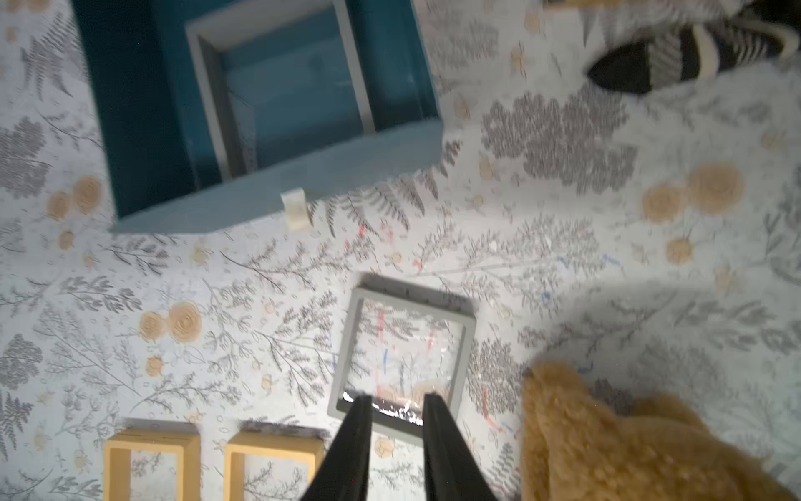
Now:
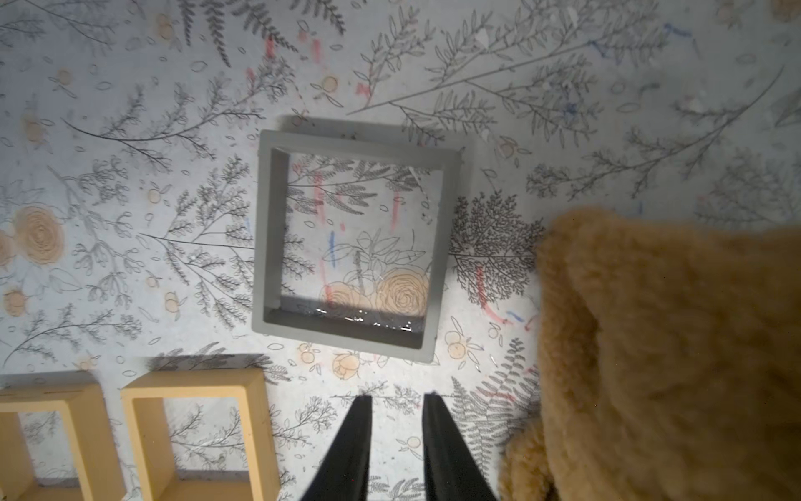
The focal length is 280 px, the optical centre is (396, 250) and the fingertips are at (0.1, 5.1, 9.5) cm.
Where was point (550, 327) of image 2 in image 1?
[527, 444]
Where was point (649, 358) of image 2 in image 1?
[565, 482]
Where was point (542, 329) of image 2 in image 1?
[523, 442]
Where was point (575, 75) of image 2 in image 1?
[550, 275]
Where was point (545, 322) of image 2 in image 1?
[525, 438]
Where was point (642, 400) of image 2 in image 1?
out of view
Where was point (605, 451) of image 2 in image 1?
out of view
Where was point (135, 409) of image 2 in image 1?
[231, 461]
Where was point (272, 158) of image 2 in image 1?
[358, 302]
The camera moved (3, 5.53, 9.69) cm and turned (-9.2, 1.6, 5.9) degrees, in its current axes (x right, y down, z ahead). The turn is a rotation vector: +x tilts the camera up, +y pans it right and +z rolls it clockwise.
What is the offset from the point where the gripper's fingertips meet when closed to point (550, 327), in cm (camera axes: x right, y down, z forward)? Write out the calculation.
Match in image 1: (527, 444)
Lens distortion: small, but non-square pixels can throw off triangulation
Estimated depth ≈ 13.6 cm
Right of the camera ≈ 7.5 cm
Down from the camera ≈ 3.5 cm
From the fingertips = (right, down, depth) − fingertips = (7.5, 3.5, 13.6) − (0.1, 5.1, 9.5) = (7.4, -1.6, 4.1) cm
Would the fingertips close on that exact spot? no
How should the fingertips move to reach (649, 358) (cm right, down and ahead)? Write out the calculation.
Match in image 1: (565, 482)
Lens distortion: small
Without the rotation = (565, 482) rotated by (9.2, -1.6, -5.9) degrees = (556, 397)
Parallax in x = 556 − 649 = -93 px
Pixels from centre = 556 − 396 = 160 px
Depth = (focal length × move right − pixels from centre × move ahead) ÷ parallax = (280 × 3 − 160 × 9.69) ÷ (-93) = (840 − 1550.4) ÷ (-93) = -710.4 ÷ (-93) = 7.6 cm
Right of the camera ≈ 6.9 cm
Down from the camera ≈ 2.7 cm
From the fingertips = (right, down, depth) − fingertips = (6.9, 2.7, 7.6) − (0.1, 5.1, 9.5) = (6.8, -2.4, -1.9) cm
Would the fingertips close on that exact spot? no
